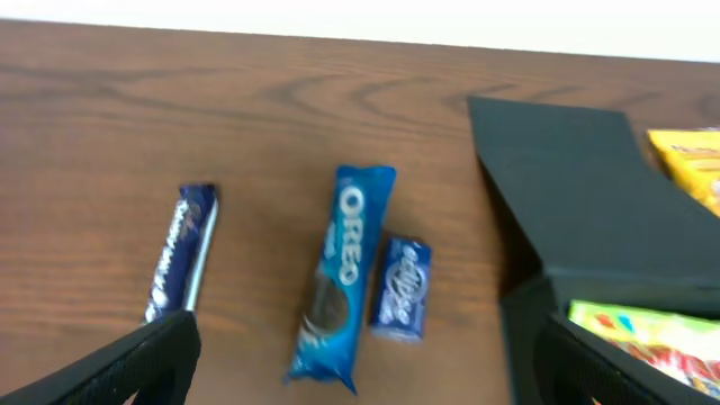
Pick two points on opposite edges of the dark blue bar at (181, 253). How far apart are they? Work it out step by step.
Real size ≈ 3.3 cm
Opposite edges: (162, 249), (204, 259)
Size in the image = √((204 − 162)² + (259 − 249)²) = 43 px
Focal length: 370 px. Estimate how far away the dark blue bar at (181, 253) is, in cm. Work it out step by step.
Distance = focal length × real size ÷ size in the image = 370 × 3.3 ÷ 43 = 28.4 cm
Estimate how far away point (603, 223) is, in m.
0.303
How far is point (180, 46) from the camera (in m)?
0.430
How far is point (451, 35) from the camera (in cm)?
49.0
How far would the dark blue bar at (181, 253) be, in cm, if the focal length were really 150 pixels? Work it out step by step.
Distance = focal length × real size ÷ size in the image = 150 × 3.3 ÷ 43 = 11.5 cm
